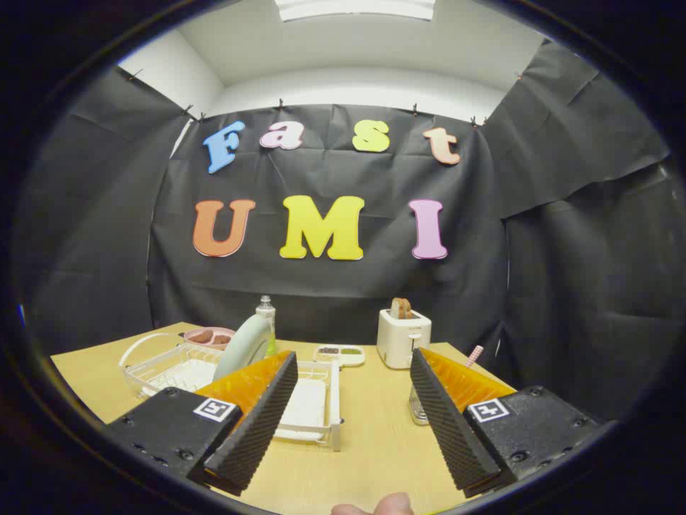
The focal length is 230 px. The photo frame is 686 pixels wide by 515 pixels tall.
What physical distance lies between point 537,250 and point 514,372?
62.0cm

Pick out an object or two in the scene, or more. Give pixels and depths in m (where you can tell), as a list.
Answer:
- pink checked handle (475, 355)
- small wire basket (419, 411)
- small divided dish (338, 353): 0.670 m
- clear bottle (266, 307)
- white wire dish rack (316, 400)
- pink bowl (209, 335): 0.687 m

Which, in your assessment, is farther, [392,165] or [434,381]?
[392,165]

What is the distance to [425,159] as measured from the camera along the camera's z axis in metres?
0.997

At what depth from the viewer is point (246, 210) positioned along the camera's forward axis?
95.2cm

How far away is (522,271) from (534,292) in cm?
13.1

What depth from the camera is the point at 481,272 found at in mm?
907

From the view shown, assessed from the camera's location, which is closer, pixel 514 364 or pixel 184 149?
pixel 514 364

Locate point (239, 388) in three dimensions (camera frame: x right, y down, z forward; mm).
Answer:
(-53, 73, 88)

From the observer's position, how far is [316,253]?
0.939 meters

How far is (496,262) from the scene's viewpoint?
89.6 cm

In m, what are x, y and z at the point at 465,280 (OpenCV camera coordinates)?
(0.548, 0.114, 0.927)

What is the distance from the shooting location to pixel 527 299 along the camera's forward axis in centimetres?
72.5

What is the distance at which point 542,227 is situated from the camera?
25.74 inches

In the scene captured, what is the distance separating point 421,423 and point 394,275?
709 millimetres

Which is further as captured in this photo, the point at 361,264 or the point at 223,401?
the point at 361,264

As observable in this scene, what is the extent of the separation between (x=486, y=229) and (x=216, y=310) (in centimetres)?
130.6

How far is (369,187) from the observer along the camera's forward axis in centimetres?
98.5
